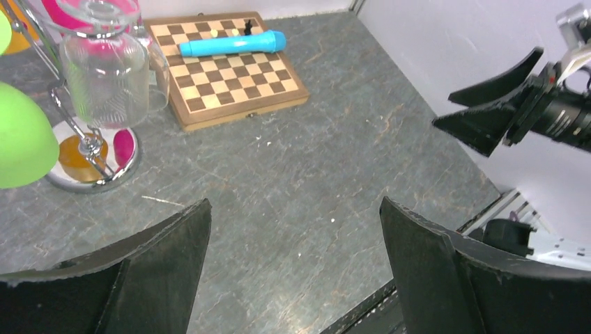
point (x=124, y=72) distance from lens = 265 millimetres
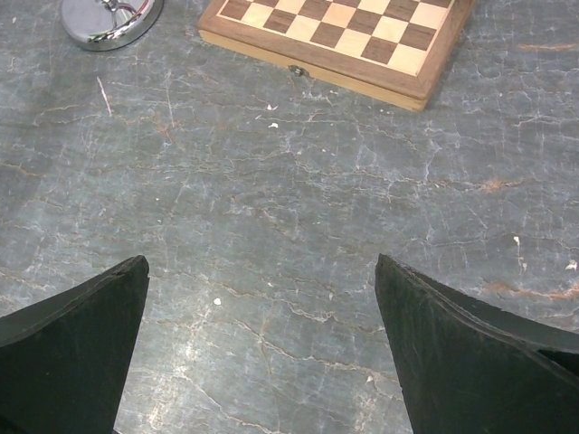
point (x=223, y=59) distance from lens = 481 millimetres
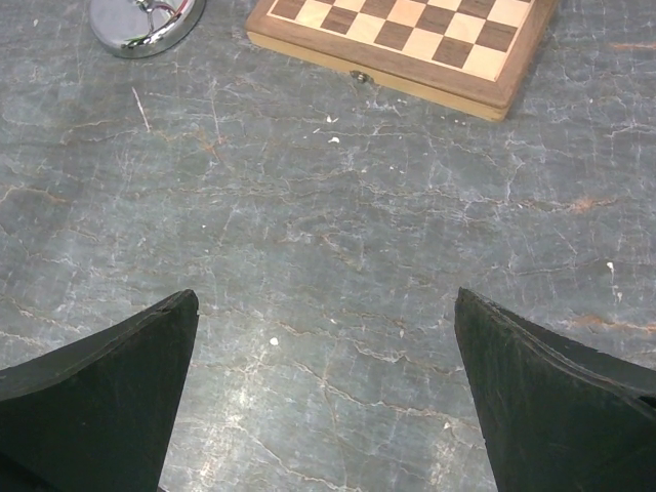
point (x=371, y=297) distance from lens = 386 millimetres
